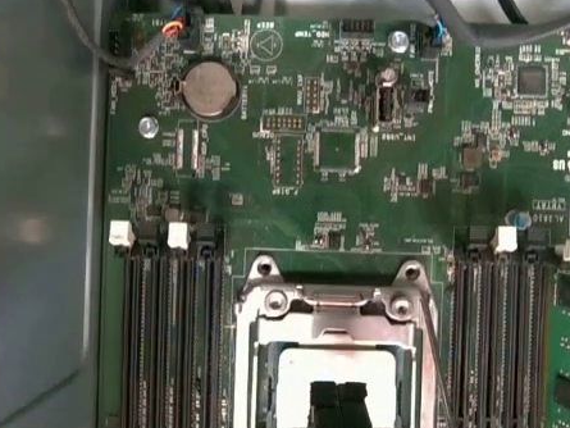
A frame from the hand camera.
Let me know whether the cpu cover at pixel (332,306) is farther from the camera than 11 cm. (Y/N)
Y
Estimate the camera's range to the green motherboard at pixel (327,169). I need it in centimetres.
19.3
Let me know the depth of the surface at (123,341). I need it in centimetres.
19.6
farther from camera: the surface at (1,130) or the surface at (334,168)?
surface at (334,168)
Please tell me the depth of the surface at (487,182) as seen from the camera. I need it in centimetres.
19.0
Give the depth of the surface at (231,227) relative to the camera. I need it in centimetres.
19.5
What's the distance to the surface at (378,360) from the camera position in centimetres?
18.4
